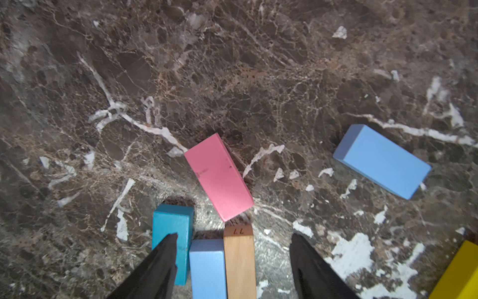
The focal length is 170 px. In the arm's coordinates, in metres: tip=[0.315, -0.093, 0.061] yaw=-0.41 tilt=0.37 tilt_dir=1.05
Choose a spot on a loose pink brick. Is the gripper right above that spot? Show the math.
Loose pink brick: pixel (218, 177)
Where the gripper would land: (232, 212)
Offset right in the image ≈ -0.010 m
Offset up in the image ≈ 0.026 m
Image right, in the arm's axes = (cos(yaw), sin(yaw)) = (cos(-0.41), sin(-0.41)) = (0.917, -0.399)
Image up, in the arm's axes = (-sin(yaw), cos(yaw)) = (0.399, 0.917)
Move = offset right × image right + offset up × image up = -0.010 × (0.917, -0.399) + 0.026 × (0.399, 0.917) = (0.001, 0.028) m
Goal = tip + move = (0.315, -0.093) + (0.001, 0.028) = (0.316, -0.065) m
Length of the move = √(0.001² + 0.028²) = 0.028 m
Lined up (within 0.02 m)? 0.028 ≥ 0.02, so no
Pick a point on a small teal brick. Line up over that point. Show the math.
Small teal brick: pixel (172, 223)
Where the gripper would land: (232, 212)
Offset right in the image ≈ -0.048 m
Offset up in the image ≈ -0.009 m
Image right, in the arm's axes = (cos(yaw), sin(yaw)) = (cos(-0.41), sin(-0.41)) = (0.917, -0.399)
Image up, in the arm's axes = (-sin(yaw), cos(yaw)) = (0.399, 0.917)
Move = offset right × image right + offset up × image up = -0.048 × (0.917, -0.399) + (-0.009) × (0.399, 0.917) = (-0.048, 0.011) m
Goal = tip + move = (0.315, -0.093) + (-0.048, 0.011) = (0.267, -0.082) m
Length of the move = √((-0.048)² + 0.011²) = 0.049 m
Lined up already (within 0.02 m)? 0.049 ≥ 0.02, so no
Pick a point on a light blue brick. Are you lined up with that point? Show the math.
Light blue brick: pixel (206, 266)
Where the gripper would land: (232, 212)
Offset right in the image ≈ -0.022 m
Offset up in the image ≈ -0.045 m
Image right, in the arm's axes = (cos(yaw), sin(yaw)) = (cos(-0.41), sin(-0.41)) = (0.917, -0.399)
Image up, in the arm's axes = (-sin(yaw), cos(yaw)) = (0.399, 0.917)
Move = offset right × image right + offset up × image up = -0.022 × (0.917, -0.399) + (-0.045) × (0.399, 0.917) = (-0.038, -0.032) m
Goal = tip + move = (0.315, -0.093) + (-0.038, -0.032) = (0.277, -0.125) m
Length of the move = √((-0.038)² + (-0.032)²) = 0.050 m
Lined up (within 0.02 m)? 0.050 ≥ 0.02, so no
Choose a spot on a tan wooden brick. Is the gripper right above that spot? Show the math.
Tan wooden brick: pixel (239, 261)
Where the gripper would land: (232, 212)
Offset right in the image ≈ 0.006 m
Offset up in the image ≈ -0.041 m
Image right, in the arm's axes = (cos(yaw), sin(yaw)) = (cos(-0.41), sin(-0.41)) = (0.917, -0.399)
Image up, in the arm's axes = (-sin(yaw), cos(yaw)) = (0.399, 0.917)
Move = offset right × image right + offset up × image up = 0.006 × (0.917, -0.399) + (-0.041) × (0.399, 0.917) = (-0.011, -0.040) m
Goal = tip + move = (0.315, -0.093) + (-0.011, -0.040) = (0.304, -0.133) m
Length of the move = √((-0.011)² + (-0.040)²) = 0.041 m
Lined up (within 0.02 m)? 0.041 ≥ 0.02, so no
